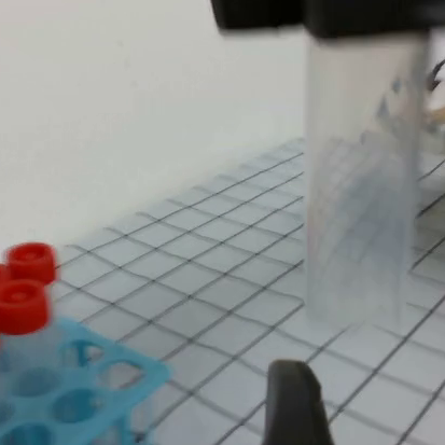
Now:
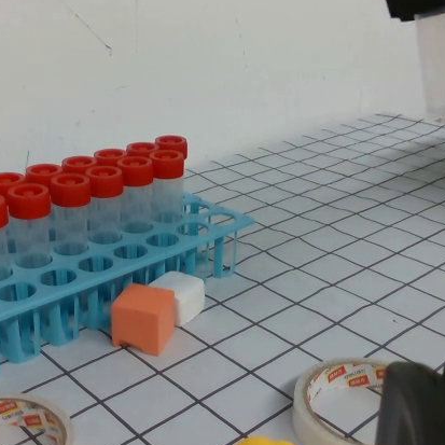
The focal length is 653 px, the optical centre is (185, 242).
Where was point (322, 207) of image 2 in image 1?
[261, 293]
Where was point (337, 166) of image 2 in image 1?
[269, 220]
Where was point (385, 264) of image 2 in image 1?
[364, 398]
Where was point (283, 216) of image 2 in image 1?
[212, 315]
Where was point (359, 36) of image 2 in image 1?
[276, 53]
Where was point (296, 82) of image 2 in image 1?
[208, 116]
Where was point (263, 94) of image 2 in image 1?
[168, 135]
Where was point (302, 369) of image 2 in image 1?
out of view
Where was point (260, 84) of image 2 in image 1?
[163, 124]
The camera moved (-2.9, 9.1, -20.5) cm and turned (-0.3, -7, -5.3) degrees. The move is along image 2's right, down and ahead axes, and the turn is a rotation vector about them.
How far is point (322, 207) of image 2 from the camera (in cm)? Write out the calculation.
In image 1: (261, 293)
Lens distortion: small
Without the rotation = (261, 293) rotated by (0.3, 7, 5.3) degrees = (338, 301)
Disparity in y = 301 − 207 = 94 px
Pixels from centre = 301 − 242 = 59 px
Depth = (focal length × move down − pixels from centre × move ahead) / disparity = (653 × 9.1 − 59 × (-20.5)) / 94 = (5942.3 − (-1209.5)) / 94 = 7151.8 / 94 = 76.1 cm
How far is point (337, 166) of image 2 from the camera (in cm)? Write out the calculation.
In image 1: (269, 220)
Lens distortion: small
Without the rotation = (269, 220) rotated by (0.3, 7, 5.3) degrees = (354, 228)
Disparity in y = 228 − 166 = 62 px
Pixels from centre = 228 − 242 = -14 px
Depth = (focal length × move down − pixels from centre × move ahead) / disparity = (653 × 9.1 − (-14) × (-20.5)) / 62 = (5942.3 − 287) / 62 = 5655.3 / 62 = 91.2 cm
